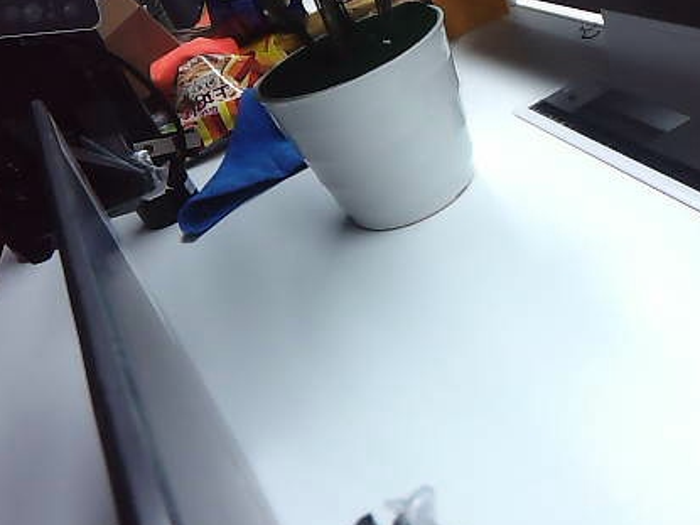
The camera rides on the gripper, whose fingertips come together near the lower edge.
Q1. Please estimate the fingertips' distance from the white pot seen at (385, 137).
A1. 423 millimetres.

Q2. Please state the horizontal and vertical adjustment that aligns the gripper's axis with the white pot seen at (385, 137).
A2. 47 millimetres to the left, then 136 millimetres down.

